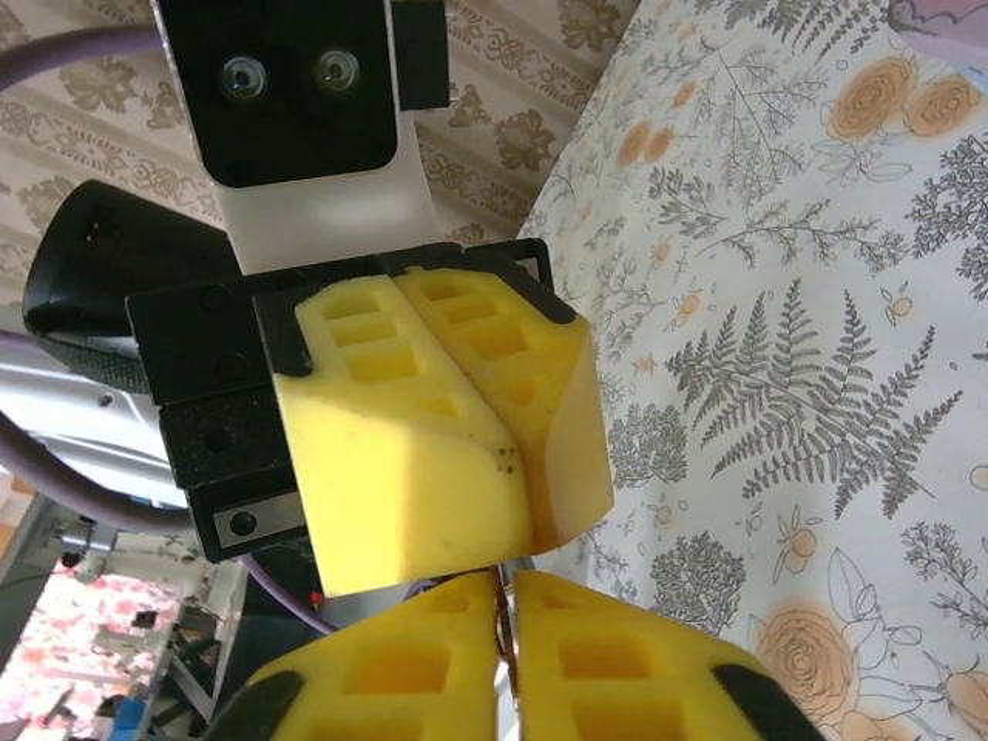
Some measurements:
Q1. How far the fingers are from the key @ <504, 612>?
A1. From the end effector fingertips to the key @ <504, 612> it is 0.6 in.

